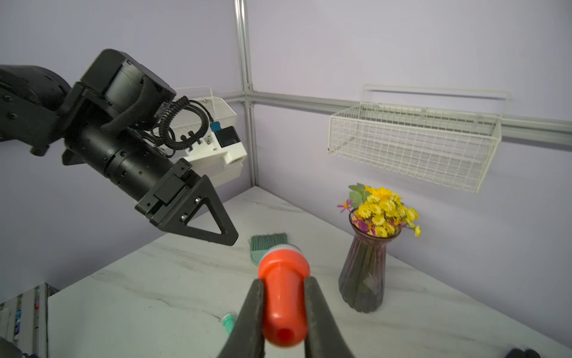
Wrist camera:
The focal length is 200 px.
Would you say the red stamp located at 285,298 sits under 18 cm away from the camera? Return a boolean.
True
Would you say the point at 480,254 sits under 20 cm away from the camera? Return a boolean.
False
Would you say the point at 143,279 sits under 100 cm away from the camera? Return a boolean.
True
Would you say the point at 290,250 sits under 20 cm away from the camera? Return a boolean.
True
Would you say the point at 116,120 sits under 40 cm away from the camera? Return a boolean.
True
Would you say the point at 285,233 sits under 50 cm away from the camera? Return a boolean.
False
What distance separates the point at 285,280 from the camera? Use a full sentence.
From the viewpoint of this photo, the point at 285,280 is 8 cm away.
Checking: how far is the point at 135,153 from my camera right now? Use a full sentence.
From the lens, the point at 135,153 is about 22 cm away.
